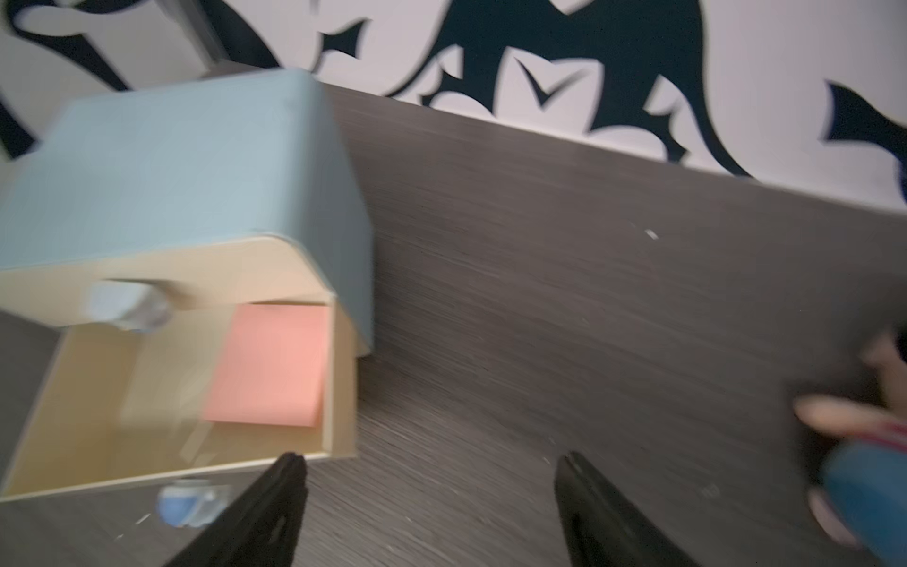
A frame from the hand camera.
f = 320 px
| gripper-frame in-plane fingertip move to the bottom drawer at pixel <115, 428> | 20.5 centimeters to the left, 7.6 centimeters down |
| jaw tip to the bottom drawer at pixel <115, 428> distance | 23.1 centimeters |
